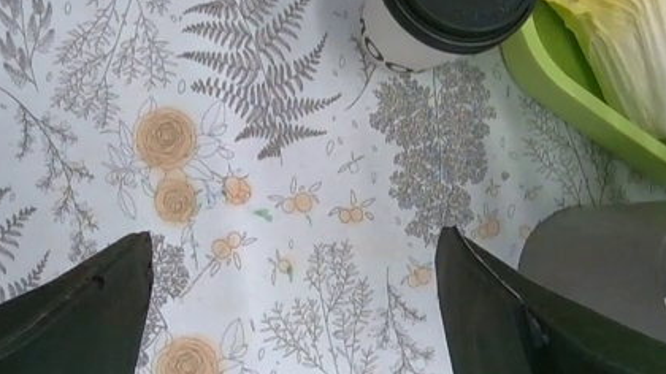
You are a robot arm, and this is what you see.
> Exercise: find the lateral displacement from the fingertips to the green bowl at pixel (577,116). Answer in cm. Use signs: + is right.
17.6
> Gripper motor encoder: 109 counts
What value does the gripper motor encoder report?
The gripper motor encoder reports 109 counts.
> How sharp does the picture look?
It is a little soft and low in resolution, though the main shapes are still easy to make out.
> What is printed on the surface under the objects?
It has a botanical print of grey ferns, sprigs and leaves with orange-tinted flowers and berries on a pale background.
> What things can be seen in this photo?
There is a lidded cup, a green container with a pale leafy vegetable in it, a grey object, a printed surface and two dark gripper fingers.
